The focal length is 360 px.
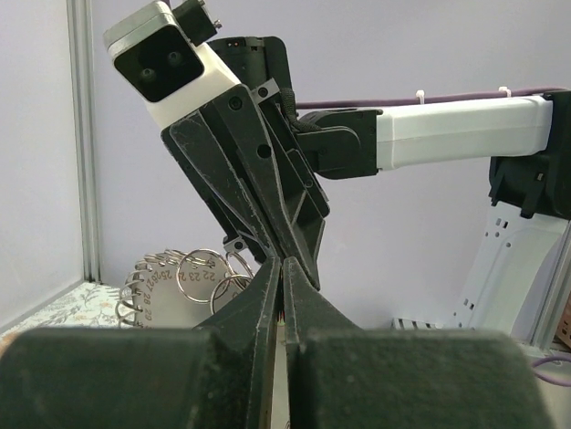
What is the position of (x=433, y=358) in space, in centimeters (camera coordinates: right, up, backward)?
(1.4, -1.3, -3.2)

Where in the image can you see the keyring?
[199, 277]

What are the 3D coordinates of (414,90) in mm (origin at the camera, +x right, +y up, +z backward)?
(245, 235, -670)

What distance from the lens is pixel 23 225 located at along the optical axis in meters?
0.683

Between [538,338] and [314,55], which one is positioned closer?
[314,55]

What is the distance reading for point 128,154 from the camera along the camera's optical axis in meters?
0.803

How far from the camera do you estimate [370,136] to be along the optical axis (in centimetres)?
30.3

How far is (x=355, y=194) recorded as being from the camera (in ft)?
2.433

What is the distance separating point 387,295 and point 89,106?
30.76 inches

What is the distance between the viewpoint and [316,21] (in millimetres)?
665

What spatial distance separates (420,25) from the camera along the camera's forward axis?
2.098 ft

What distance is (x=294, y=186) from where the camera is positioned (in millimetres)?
227

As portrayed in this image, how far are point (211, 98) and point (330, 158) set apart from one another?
11.5cm

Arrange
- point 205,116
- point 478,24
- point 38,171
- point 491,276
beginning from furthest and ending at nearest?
point 38,171 > point 478,24 > point 491,276 > point 205,116

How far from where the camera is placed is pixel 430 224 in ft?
2.403

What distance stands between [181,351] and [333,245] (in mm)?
755

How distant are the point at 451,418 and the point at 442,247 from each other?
2.558 feet

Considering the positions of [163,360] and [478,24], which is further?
[478,24]
